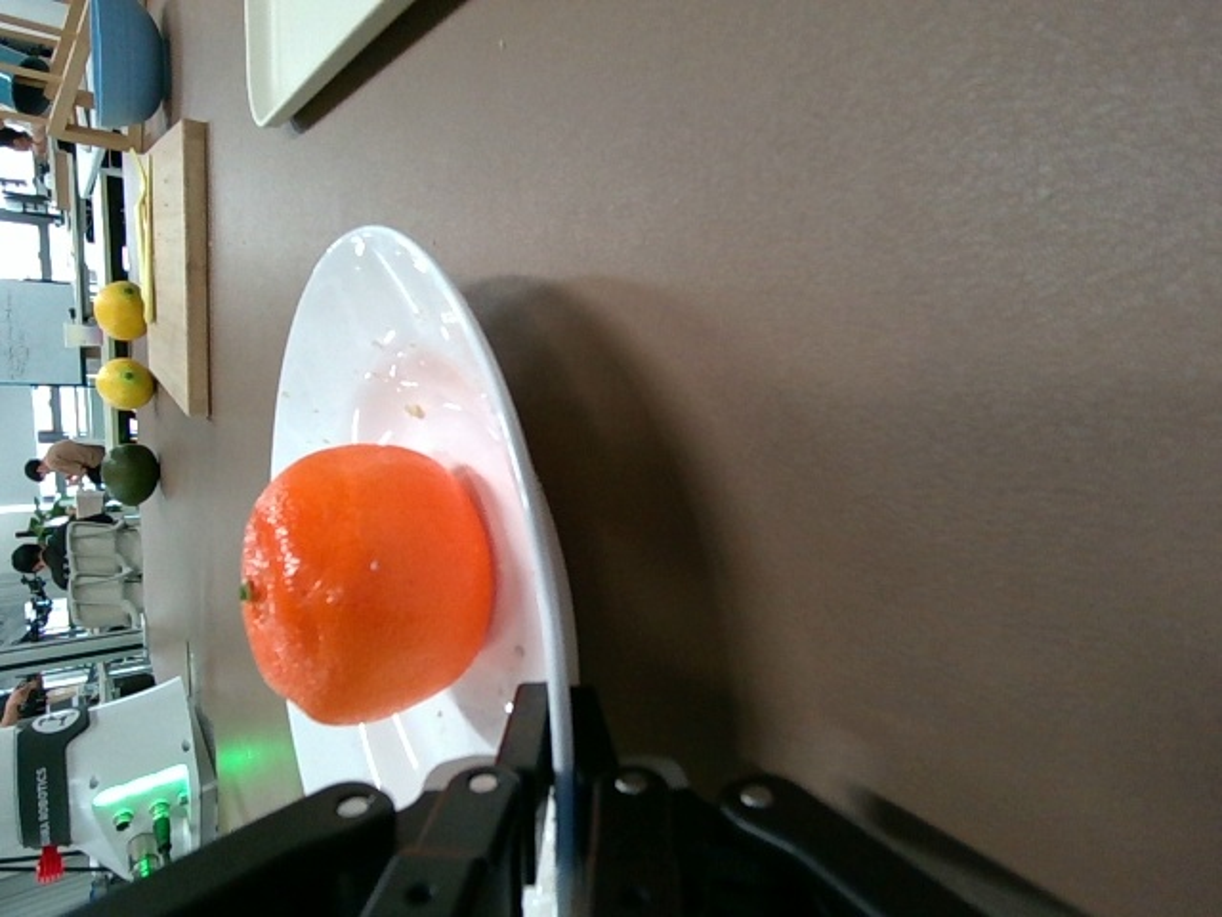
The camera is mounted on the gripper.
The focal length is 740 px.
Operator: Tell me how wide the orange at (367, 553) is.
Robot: 6.1 cm
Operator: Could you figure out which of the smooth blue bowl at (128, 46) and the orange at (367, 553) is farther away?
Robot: the smooth blue bowl
